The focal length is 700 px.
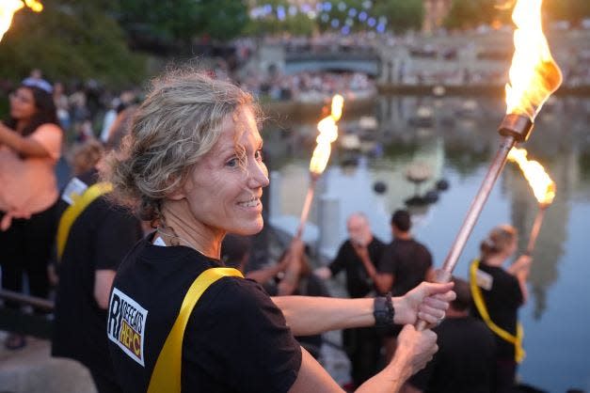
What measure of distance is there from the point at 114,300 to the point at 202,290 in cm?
42

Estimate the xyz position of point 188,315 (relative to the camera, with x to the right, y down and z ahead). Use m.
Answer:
(-0.24, 0.27, 1.58)

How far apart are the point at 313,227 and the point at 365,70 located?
66674mm

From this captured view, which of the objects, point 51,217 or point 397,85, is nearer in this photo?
point 51,217

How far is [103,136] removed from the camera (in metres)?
8.20

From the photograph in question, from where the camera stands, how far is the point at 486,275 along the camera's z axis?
4.66m

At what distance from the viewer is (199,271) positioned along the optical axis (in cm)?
164

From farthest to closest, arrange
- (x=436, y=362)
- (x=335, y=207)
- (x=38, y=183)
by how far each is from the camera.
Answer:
(x=335, y=207)
(x=38, y=183)
(x=436, y=362)

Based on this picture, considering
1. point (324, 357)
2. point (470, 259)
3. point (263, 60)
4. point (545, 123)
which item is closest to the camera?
point (324, 357)

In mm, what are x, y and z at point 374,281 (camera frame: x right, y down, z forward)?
(614, 661, 5445)

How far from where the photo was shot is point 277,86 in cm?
4753

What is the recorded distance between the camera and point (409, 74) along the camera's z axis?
253 feet

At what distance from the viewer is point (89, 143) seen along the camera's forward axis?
4262mm

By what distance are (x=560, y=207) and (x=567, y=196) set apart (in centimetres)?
225

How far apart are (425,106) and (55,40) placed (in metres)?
43.7

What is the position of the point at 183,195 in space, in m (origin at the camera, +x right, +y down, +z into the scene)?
(-0.28, 0.00, 1.77)

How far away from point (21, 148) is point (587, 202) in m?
20.4

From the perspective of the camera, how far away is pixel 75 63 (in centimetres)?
2011

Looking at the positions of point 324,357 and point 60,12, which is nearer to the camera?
point 324,357

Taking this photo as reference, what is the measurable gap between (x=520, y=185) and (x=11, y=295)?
71.2 ft

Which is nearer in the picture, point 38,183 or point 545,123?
point 38,183

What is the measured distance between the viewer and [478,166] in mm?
28766

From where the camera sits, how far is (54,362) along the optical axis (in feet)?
14.9
